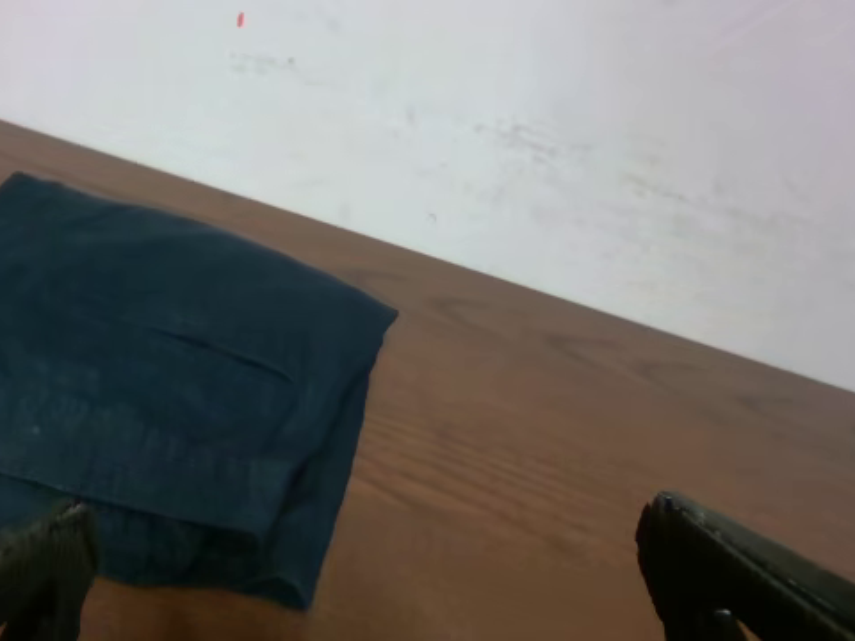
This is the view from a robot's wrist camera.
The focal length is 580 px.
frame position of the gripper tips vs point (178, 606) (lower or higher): higher
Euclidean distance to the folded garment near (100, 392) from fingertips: 21.4 cm
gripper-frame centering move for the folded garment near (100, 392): left: 12.5 cm; down: 7.6 cm
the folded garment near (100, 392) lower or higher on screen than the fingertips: higher
